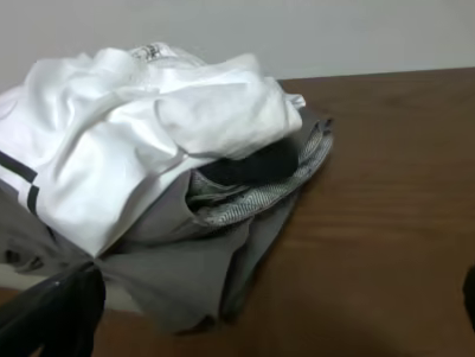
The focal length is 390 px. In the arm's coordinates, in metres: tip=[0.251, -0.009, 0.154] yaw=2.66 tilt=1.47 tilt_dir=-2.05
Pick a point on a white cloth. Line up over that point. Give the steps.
White cloth: pixel (119, 119)
Spot straight below the gripper: below the image
Gap right in the image ≈ -0.105 m
Gap up in the image ≈ 0.149 m
Image right, in the arm's axes = (cos(yaw), sin(yaw)) = (cos(2.66), sin(2.66)) = (-0.886, 0.463)
Image up, in the arm's axes = (-sin(yaw), cos(yaw)) = (-0.463, -0.886)
Move = gap right × image right + gap up × image up = -0.105 × (-0.886, 0.463) + 0.149 × (-0.463, -0.886) = (0.024, -0.181) m
Goal = tip + move = (0.251, -0.009) + (0.024, -0.181) = (0.275, -0.190) m
Distance to move = √(0.024² + (-0.181)²) = 0.183 m
Lined up before the move (within 0.02 m)? 0.183 ≥ 0.02, so no
